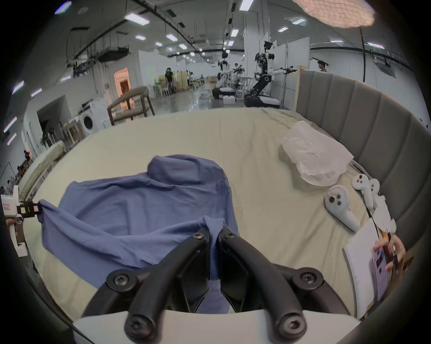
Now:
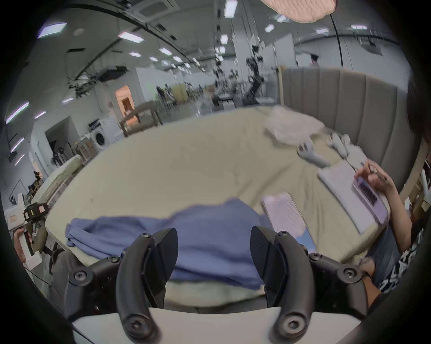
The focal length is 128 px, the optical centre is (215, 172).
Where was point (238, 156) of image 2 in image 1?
[238, 201]
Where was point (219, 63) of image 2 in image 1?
[226, 56]
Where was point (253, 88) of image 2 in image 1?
[257, 85]
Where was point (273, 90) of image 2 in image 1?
[279, 90]
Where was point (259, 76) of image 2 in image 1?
[267, 74]
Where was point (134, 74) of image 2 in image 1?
[135, 57]
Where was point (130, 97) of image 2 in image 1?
[128, 79]
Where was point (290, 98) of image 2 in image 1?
[307, 106]
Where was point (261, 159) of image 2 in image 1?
[275, 215]
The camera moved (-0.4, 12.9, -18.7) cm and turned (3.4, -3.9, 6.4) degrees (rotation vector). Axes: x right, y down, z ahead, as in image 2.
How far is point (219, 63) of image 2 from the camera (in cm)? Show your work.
In image 1: (226, 56)
Lens distortion: too large to triangulate
Depth by eye ~ 307.0 cm
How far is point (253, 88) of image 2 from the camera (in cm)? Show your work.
In image 1: (257, 85)
Lens distortion: too large to triangulate
Depth by eye ~ 222.5 cm
